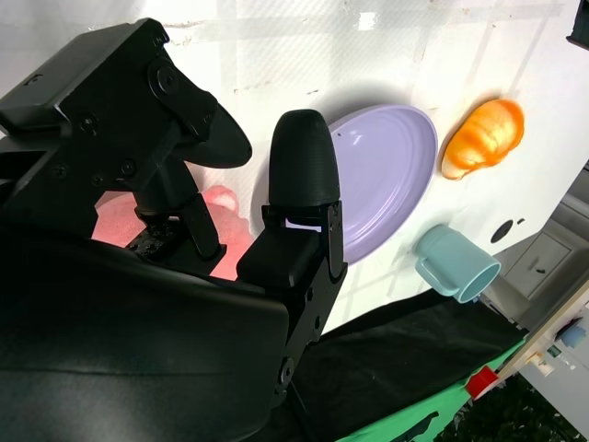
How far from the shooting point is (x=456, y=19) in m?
0.312

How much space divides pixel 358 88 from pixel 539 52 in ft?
0.839

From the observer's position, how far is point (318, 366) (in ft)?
2.712

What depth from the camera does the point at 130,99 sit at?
78 millimetres

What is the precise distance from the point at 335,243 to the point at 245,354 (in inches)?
2.49

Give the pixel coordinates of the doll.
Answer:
(226, 230)

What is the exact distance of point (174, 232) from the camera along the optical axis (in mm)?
128

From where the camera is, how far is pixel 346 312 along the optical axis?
0.566m

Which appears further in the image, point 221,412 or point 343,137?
point 343,137

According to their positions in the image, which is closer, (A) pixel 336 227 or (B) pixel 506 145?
(A) pixel 336 227

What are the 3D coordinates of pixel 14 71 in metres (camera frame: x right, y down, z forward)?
(-0.145, -0.078, 0.184)

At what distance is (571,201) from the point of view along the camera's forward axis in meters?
1.793

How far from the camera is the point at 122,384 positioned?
0.059 metres

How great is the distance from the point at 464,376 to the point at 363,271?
63.3 cm

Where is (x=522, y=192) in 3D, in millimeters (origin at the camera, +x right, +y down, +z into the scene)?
(394, -54, 630)

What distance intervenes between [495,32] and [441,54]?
0.070m

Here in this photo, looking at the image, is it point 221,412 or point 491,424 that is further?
point 491,424

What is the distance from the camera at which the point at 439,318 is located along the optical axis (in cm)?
100.4
